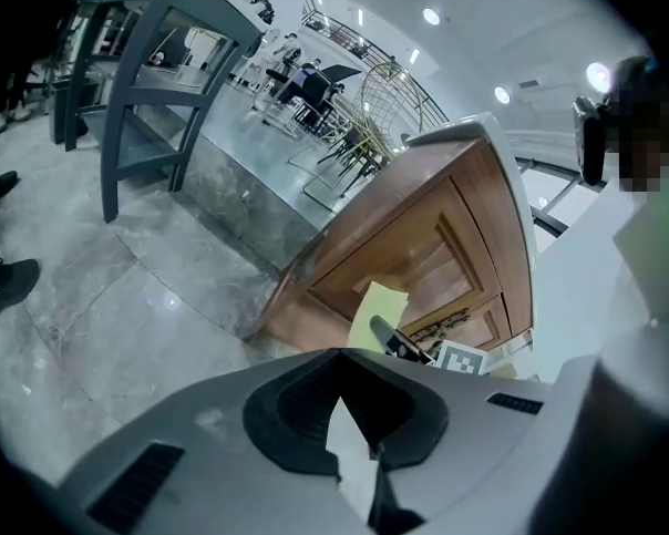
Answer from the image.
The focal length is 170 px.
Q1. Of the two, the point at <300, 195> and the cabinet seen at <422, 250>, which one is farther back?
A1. The point at <300, 195>.

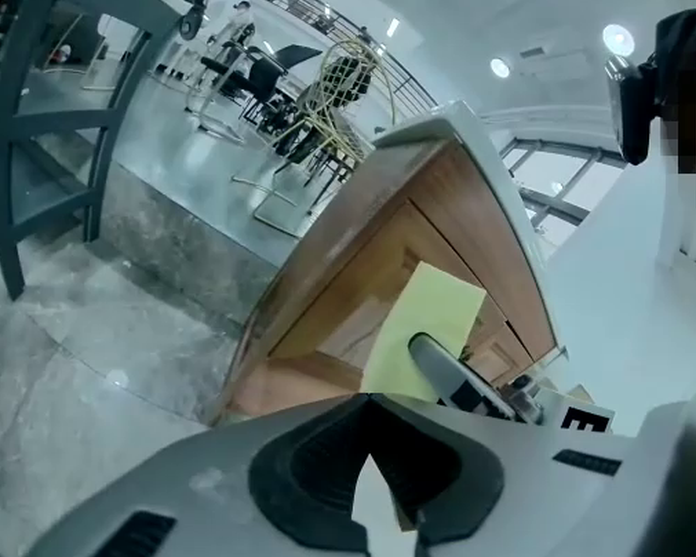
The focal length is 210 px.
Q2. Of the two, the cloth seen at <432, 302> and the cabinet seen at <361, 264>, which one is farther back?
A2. The cabinet.

